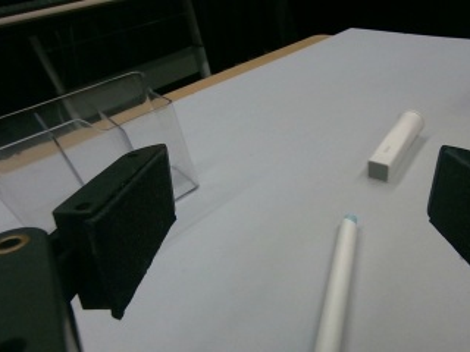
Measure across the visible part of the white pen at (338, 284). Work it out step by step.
Actual span: about 1.4 cm
Opposite edges: (327, 283), (350, 287)
Span in pixels = sqrt((350 - 327)^2 + (287 - 283)^2) = 23 px
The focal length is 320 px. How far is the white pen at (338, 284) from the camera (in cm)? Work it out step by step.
Depth = focal length * actual span / span in pixels = 320 * 1.4 / 23 = 19.5 cm
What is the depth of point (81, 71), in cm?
171.8
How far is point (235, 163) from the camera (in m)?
0.326
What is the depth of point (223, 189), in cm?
29.2
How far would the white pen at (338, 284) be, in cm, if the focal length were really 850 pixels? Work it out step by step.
Depth = focal length * actual span / span in pixels = 850 * 1.4 / 23 = 51.7 cm
